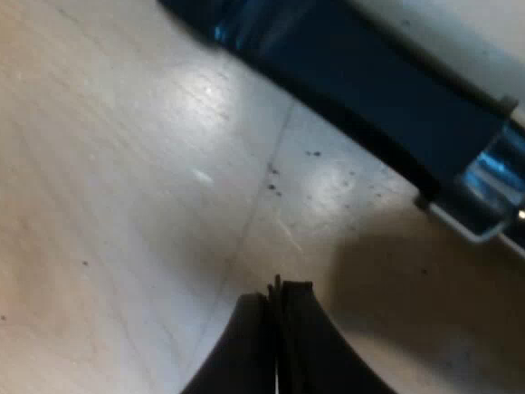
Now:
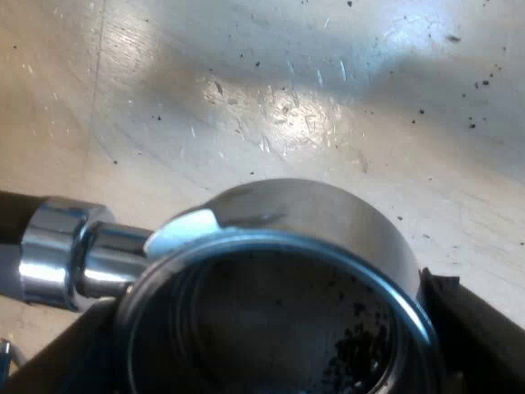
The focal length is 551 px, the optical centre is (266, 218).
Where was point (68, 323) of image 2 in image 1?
out of view
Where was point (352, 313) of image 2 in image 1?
out of view
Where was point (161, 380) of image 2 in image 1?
out of view
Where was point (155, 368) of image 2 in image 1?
out of view
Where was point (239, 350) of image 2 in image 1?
out of view
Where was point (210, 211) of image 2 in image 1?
moved
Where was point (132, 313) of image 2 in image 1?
moved
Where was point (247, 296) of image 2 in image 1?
out of view
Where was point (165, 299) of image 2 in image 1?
out of view
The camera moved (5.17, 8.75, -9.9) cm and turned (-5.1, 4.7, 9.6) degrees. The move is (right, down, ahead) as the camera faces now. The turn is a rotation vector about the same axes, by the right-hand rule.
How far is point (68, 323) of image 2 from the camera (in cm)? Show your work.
In image 1: out of view, so can't triangulate
Depth by eye ≈ 32.5 cm
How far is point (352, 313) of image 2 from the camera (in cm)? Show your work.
In image 1: out of view, so can't triangulate
Depth by eye ≈ 12.2 cm
